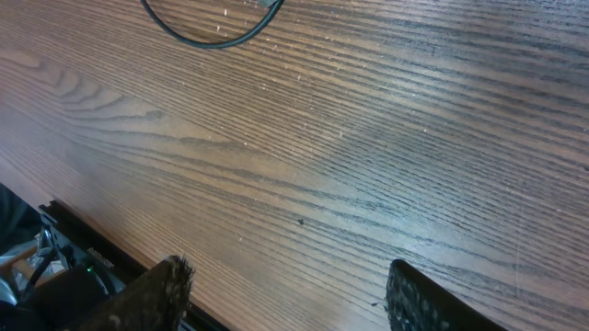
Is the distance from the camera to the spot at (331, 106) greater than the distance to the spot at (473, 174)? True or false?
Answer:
True.
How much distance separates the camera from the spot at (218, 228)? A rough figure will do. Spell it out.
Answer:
Twenty-five centimetres.
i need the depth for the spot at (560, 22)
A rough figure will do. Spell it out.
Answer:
Eleven centimetres.
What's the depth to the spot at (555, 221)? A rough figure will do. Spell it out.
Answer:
Thirteen centimetres.
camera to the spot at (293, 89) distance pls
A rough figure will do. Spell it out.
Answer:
Seventeen centimetres.
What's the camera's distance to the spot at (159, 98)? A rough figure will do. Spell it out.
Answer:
Twenty-three centimetres.
